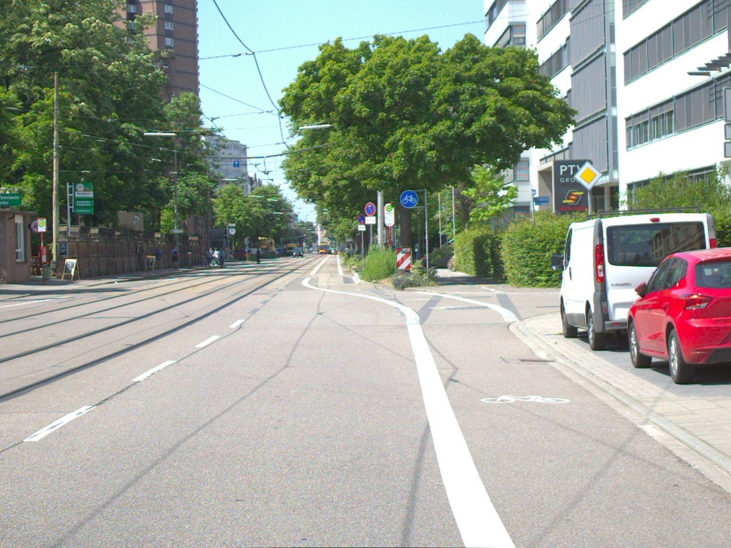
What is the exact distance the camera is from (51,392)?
16987 millimetres

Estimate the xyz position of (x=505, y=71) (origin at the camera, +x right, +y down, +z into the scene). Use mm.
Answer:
(4899, -7072, 54990)

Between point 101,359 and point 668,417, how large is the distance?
987cm

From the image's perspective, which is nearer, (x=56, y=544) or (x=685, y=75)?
(x=56, y=544)

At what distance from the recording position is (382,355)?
22520 mm

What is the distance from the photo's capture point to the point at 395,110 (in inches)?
2139

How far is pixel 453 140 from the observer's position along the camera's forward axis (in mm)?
53504

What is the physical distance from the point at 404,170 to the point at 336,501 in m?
44.3

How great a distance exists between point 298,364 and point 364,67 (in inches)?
1479

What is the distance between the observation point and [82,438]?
12.5 m

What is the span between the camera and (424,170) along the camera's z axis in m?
52.8

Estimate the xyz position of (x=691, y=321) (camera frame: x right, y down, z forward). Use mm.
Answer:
(3502, 502, 16842)

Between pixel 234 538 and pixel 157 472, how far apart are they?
103 inches

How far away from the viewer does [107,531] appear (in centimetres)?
851

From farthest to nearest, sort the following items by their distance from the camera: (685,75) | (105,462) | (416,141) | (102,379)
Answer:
(685,75)
(416,141)
(102,379)
(105,462)

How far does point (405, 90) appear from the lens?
177 feet

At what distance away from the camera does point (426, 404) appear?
1574 centimetres

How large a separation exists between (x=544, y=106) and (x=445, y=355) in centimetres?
3429

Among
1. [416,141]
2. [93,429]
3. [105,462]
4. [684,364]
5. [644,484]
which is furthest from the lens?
[416,141]

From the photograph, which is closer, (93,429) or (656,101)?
(93,429)

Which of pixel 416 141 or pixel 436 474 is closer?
pixel 436 474

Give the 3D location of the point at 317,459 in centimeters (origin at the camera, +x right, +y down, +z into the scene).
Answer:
(-35, 135, 1144)

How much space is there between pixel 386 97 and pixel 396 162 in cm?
372
